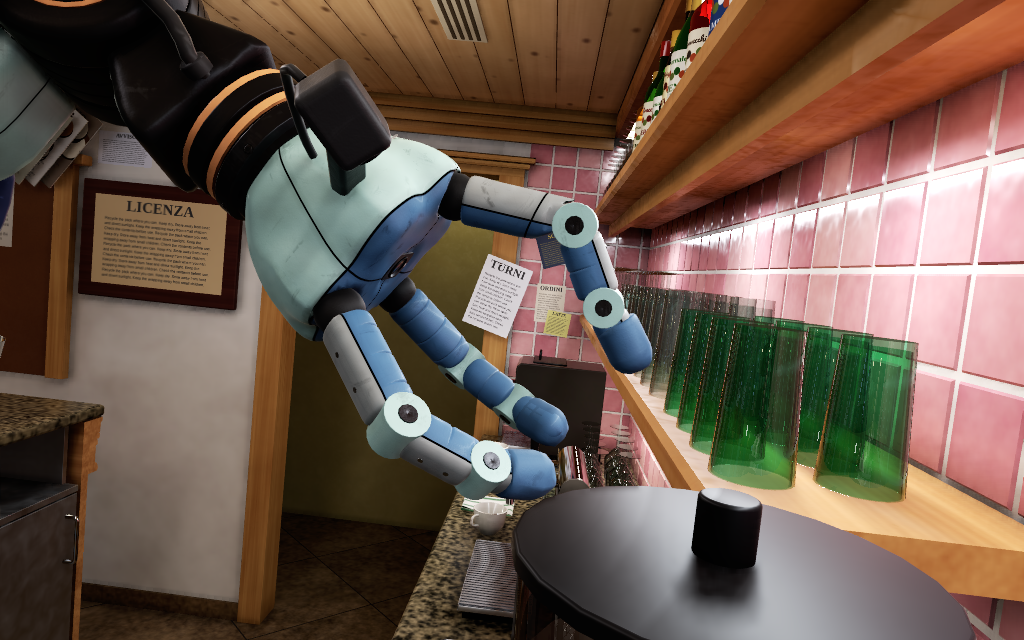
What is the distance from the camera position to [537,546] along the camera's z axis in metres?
0.296

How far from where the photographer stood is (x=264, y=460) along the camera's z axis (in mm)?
2952

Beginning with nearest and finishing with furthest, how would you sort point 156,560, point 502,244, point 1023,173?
point 1023,173, point 502,244, point 156,560

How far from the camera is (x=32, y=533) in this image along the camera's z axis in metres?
1.915

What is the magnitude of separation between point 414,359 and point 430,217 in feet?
13.060

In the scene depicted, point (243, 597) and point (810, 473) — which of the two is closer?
point (810, 473)

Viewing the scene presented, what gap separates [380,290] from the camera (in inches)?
11.30

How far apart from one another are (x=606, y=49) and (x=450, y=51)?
1.649ft

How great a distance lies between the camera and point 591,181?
2.803 m

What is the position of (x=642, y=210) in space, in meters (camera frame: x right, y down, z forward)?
(0.334, -0.280, 1.739)

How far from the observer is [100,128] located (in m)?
2.918

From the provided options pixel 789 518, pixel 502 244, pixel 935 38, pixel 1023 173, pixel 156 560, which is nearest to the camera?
pixel 789 518

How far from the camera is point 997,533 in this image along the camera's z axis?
19.70 inches

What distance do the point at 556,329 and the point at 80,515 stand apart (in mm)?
1790

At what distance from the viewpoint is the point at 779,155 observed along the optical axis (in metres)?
1.082

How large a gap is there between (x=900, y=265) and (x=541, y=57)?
1585mm

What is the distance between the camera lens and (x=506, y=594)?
1423 millimetres

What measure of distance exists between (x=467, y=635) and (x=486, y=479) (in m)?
1.207

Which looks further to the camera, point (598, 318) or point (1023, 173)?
point (1023, 173)

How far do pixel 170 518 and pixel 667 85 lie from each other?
2.843 m

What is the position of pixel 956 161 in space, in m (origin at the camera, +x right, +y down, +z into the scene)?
(0.441, -0.157, 0.673)

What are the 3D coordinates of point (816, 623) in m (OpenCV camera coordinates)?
(0.113, 0.112, 0.251)

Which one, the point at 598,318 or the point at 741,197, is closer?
the point at 598,318
